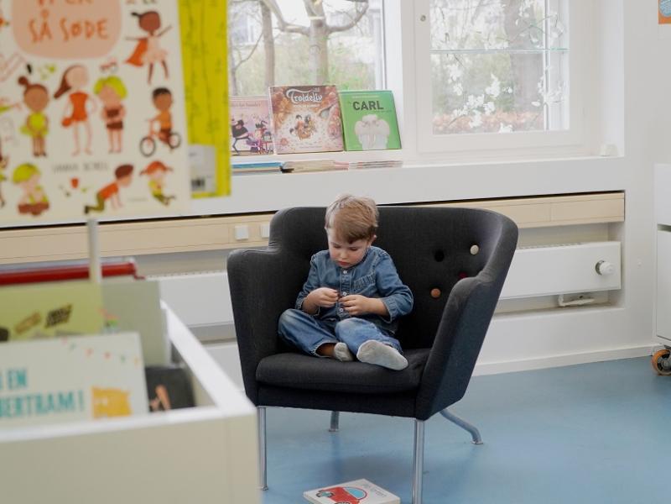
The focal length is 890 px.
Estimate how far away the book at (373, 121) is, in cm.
380.5
